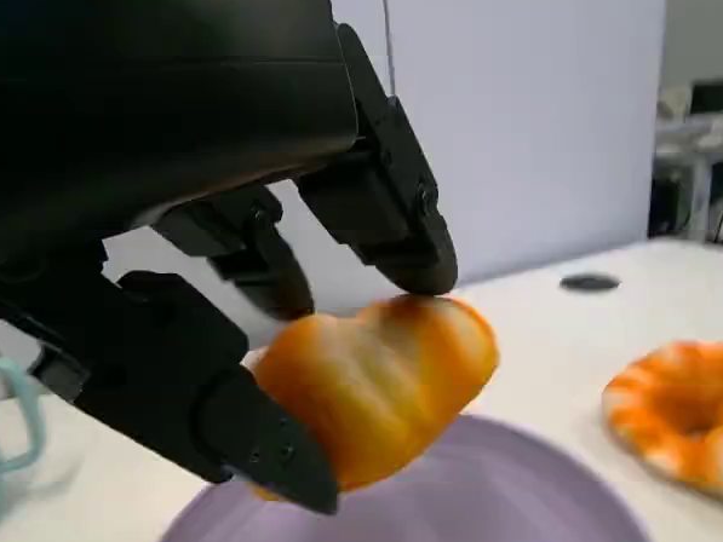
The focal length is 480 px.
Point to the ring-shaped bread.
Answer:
(683, 414)

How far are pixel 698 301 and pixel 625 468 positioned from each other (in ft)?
0.849

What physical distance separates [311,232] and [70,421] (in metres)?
0.279

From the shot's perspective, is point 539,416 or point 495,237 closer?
point 539,416

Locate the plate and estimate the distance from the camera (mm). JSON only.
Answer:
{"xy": [514, 499], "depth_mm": 229}

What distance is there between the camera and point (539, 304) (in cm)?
47.6

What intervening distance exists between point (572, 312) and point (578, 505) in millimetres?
267

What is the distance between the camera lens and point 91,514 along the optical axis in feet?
0.914

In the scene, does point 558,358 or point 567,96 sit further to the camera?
point 567,96

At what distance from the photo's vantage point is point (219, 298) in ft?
1.628

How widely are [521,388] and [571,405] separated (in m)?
0.037

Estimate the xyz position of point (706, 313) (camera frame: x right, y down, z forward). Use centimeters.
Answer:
(29.6, 3.7, 40.4)

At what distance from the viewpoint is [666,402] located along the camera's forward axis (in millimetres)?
262

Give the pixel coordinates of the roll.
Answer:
(373, 384)

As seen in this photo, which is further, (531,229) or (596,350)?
(531,229)

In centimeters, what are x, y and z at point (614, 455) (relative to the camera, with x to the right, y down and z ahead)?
(13.8, 10.1, 25.7)

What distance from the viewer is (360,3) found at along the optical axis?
1.454 feet

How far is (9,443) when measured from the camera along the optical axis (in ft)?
1.237

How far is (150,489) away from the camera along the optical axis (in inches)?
11.53

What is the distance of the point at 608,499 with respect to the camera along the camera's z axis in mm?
202
